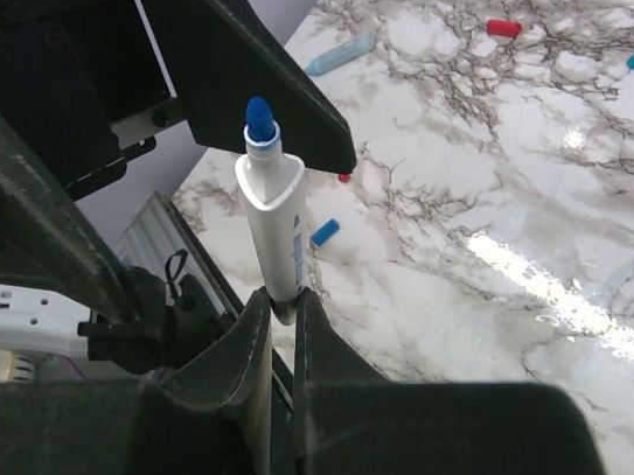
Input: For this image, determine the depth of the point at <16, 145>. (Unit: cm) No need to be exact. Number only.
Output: 8
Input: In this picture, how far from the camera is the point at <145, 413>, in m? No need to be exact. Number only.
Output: 0.03
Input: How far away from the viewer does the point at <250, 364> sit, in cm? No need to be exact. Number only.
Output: 9
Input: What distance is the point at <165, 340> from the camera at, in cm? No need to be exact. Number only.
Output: 43
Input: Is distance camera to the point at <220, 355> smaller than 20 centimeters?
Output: Yes
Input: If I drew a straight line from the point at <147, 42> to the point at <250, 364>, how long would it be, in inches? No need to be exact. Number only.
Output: 5
